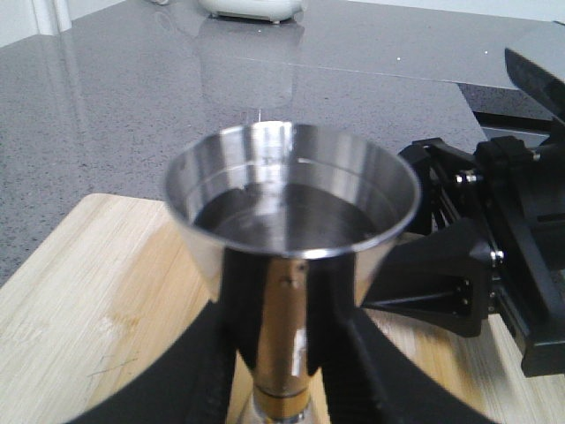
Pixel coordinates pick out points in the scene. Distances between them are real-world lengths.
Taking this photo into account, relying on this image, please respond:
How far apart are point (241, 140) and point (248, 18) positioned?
2.772ft

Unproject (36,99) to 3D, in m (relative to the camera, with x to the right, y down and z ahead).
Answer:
(-0.259, -0.100, 0.462)

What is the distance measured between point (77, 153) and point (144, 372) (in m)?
0.344

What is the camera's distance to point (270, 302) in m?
0.074

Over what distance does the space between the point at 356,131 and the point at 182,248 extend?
270 millimetres

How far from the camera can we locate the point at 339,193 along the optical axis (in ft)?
0.337

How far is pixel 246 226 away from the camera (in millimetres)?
104

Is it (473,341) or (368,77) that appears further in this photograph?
(368,77)

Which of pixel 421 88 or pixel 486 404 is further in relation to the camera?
pixel 421 88

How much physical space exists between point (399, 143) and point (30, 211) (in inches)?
13.15

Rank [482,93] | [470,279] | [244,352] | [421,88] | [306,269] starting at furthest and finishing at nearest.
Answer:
[482,93]
[421,88]
[470,279]
[244,352]
[306,269]

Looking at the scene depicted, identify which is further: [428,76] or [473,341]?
[428,76]

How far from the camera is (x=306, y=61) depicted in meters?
0.672

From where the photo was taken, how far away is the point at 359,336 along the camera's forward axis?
0.087 m

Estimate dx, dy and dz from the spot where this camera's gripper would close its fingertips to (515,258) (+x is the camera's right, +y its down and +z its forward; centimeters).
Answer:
(9.2, -0.8, 5.6)

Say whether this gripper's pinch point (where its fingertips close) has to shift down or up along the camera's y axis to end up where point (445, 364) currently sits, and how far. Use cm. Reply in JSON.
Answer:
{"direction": "down", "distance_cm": 4.6}

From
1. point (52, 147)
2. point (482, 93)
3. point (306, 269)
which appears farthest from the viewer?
point (482, 93)

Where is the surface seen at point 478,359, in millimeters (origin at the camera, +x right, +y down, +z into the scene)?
(93, 79, 209)

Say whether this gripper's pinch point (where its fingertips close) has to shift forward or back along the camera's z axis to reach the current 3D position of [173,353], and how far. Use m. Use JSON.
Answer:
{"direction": "back", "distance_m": 0.037}

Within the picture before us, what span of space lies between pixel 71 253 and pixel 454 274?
0.200 meters

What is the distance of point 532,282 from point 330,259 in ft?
0.432

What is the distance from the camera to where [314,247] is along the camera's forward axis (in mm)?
106

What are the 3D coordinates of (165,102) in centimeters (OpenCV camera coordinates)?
(-13.2, -10.3, 48.9)

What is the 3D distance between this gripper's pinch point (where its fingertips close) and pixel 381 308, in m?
0.104

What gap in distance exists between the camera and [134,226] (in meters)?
0.270

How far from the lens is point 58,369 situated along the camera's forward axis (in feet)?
0.610

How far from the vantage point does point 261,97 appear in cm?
52.7
